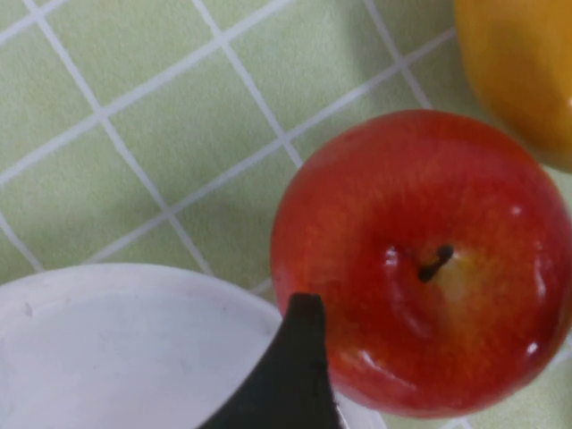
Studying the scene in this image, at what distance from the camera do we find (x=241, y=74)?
18.6 centimetres

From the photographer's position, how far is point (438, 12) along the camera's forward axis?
0.603ft

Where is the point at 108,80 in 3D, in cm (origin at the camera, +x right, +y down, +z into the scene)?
(-6.0, -4.8, 18.6)

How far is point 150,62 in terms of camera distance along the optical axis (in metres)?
0.186

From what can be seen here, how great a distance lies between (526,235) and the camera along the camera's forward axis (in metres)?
0.121

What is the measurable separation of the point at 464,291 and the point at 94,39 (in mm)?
145

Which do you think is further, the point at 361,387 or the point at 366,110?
the point at 366,110

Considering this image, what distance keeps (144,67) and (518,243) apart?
13.2 centimetres

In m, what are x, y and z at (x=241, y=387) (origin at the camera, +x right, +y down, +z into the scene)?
(-0.006, 0.023, 0.075)

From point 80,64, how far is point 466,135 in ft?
0.428

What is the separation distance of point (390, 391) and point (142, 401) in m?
0.103

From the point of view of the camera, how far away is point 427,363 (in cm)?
12.1

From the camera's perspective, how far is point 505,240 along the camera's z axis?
0.121 metres

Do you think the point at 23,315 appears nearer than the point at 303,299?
No

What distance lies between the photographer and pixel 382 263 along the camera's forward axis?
0.122 meters

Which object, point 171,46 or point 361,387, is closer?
point 361,387

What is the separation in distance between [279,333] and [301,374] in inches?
0.57

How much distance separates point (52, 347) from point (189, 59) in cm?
11.1

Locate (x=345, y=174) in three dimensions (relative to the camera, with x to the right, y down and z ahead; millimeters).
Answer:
(15, -11, 128)

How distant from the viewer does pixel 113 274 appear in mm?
176

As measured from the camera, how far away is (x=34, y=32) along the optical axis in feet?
0.607
